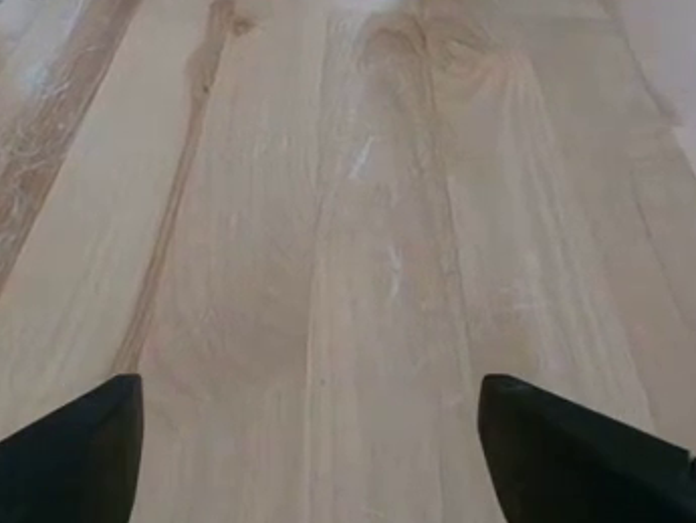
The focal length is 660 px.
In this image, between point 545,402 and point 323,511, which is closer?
point 545,402

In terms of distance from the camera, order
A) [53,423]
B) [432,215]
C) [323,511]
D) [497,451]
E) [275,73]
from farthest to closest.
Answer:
[275,73], [432,215], [323,511], [497,451], [53,423]

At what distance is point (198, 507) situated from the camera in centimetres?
14.8

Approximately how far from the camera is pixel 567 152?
269mm

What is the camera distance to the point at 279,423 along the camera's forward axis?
0.168 meters

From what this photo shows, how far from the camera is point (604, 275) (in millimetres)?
222

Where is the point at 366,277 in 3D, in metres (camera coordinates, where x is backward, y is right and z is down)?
(-0.208, 0.005, 0.005)

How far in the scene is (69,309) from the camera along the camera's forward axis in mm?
182

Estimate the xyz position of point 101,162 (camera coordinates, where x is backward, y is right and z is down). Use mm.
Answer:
(-232, -91, -37)

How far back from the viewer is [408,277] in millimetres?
210

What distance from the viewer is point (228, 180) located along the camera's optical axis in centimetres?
23.3

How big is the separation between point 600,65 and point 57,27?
254 mm

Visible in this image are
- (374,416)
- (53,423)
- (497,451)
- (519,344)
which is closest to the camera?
(53,423)

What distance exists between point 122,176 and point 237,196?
0.043 m

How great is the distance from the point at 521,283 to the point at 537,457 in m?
0.129

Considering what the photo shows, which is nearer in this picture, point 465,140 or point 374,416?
point 374,416

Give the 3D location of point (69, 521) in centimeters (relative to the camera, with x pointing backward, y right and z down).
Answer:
(-6.9, -3.2, 3.0)

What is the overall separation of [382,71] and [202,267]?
0.466ft

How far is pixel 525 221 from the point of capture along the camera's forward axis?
0.237 meters

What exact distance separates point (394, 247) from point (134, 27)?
0.181m

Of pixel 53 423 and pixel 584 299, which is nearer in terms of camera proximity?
pixel 53 423

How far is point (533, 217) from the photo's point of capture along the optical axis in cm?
23.9
